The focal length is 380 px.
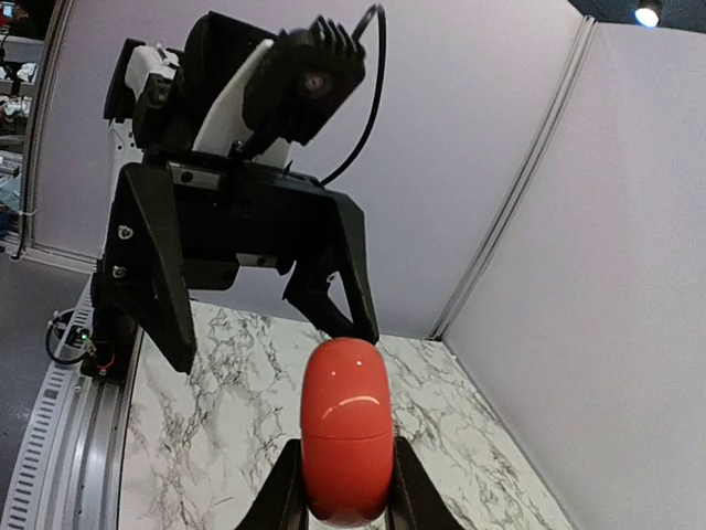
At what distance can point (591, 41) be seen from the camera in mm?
706

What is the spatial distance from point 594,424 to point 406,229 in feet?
1.888

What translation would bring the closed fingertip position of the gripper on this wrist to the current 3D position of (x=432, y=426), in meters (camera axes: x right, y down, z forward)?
(0.163, 0.248, 0.548)

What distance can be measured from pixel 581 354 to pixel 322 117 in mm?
714

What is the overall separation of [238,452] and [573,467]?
0.608 metres

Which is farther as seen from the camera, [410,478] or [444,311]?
[444,311]

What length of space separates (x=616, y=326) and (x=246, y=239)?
0.694m

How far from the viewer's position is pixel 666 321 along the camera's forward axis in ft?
1.600

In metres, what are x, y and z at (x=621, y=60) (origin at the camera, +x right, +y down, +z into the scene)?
(0.643, -0.468, 0.627)

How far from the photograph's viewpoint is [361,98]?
0.670 meters

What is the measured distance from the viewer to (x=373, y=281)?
88.7 centimetres

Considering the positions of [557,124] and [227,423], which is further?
[557,124]

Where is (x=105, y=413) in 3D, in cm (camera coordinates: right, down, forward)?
(-30.7, 19.4, 39.7)

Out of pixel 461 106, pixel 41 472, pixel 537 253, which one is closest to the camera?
pixel 41 472

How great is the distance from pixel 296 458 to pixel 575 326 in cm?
75.9

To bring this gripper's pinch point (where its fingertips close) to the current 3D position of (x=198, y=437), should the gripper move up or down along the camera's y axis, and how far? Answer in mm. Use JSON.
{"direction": "down", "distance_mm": 176}

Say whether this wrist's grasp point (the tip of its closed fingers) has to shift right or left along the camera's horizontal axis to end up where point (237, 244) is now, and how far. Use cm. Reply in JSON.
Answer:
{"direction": "left", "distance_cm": 5.7}

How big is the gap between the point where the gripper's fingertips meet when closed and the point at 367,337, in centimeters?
7.8

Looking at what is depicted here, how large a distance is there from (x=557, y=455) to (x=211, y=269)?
0.750 meters

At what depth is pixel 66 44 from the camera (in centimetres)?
45.8

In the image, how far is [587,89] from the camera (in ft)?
2.358

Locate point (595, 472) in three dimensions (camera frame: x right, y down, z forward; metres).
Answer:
(0.464, 0.386, 0.521)

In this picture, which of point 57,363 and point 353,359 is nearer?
point 353,359

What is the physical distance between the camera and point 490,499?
51.1 centimetres

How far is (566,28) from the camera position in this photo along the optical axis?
0.711 m

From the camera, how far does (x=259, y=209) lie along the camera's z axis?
0.179 meters

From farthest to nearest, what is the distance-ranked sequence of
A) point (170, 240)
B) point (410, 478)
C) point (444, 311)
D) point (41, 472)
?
point (444, 311) → point (41, 472) → point (170, 240) → point (410, 478)
